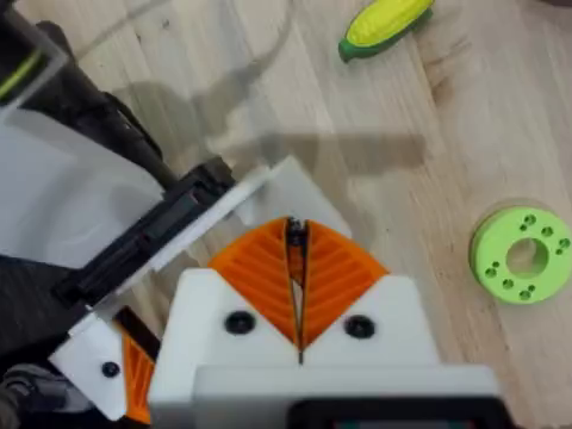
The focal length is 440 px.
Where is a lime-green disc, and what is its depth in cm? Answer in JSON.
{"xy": [520, 227], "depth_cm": 38.4}
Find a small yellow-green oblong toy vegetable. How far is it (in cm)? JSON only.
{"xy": [370, 33], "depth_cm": 35.0}
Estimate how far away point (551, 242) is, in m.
0.38
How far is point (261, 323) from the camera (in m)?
0.12
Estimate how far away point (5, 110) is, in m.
0.13
